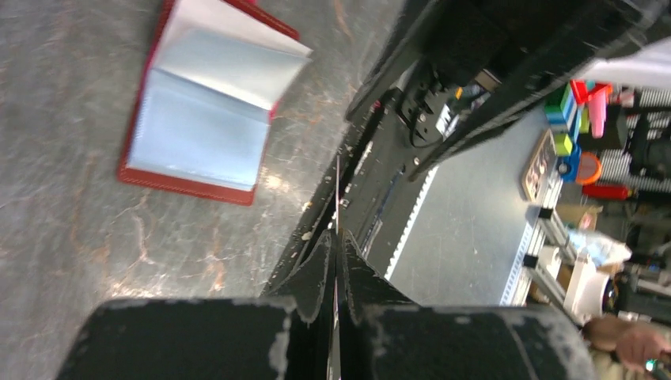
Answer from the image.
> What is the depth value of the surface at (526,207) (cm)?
68.9 cm.
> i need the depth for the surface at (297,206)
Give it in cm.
33.7 cm.
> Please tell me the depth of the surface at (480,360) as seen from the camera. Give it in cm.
3.0 cm.
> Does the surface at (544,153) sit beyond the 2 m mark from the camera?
No.
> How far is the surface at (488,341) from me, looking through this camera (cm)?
3.1 cm.
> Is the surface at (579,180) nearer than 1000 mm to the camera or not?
Yes.
